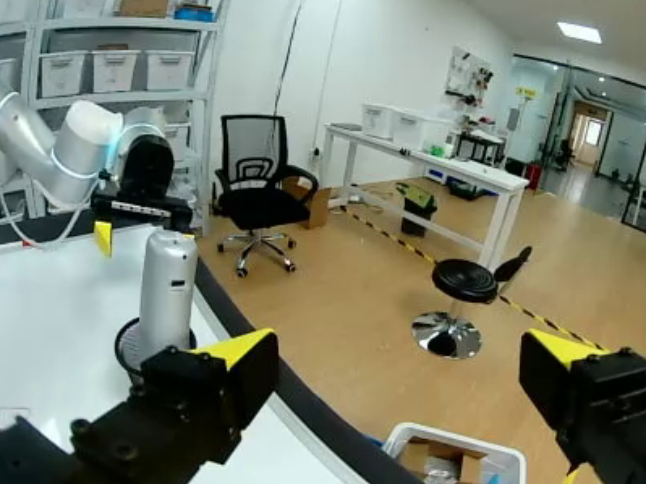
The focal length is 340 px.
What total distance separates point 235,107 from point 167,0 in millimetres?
1156

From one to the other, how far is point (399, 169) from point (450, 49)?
182.1cm

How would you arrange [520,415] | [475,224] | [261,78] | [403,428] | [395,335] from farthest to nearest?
[475,224], [261,78], [395,335], [520,415], [403,428]

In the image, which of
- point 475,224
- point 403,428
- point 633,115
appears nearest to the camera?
point 403,428

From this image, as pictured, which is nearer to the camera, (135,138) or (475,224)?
(135,138)

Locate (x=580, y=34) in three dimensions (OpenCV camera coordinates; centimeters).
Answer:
(357.2, -299.5, 317.1)

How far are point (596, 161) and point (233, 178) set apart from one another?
5.681 meters

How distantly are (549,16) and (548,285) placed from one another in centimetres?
374.2

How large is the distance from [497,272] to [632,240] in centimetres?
404.7

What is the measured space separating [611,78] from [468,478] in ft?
20.545

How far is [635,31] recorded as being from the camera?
2196 millimetres

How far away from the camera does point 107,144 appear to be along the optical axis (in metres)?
0.454

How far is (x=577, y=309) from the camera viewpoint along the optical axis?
6.116 feet

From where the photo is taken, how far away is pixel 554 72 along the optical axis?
4304 millimetres

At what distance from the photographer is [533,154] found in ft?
16.246

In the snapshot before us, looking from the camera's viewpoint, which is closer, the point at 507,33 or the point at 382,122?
the point at 382,122

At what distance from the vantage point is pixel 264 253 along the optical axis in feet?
7.430

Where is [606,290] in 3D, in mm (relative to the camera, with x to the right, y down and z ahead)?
(2318, 477, 2107)

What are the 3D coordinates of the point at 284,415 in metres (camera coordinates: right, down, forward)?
(-0.051, 0.194, 0.349)

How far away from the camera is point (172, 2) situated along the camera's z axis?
66.56 inches

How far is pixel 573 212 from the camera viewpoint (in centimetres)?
407.2

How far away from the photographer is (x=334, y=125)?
278.3 centimetres

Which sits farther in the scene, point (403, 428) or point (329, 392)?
point (329, 392)
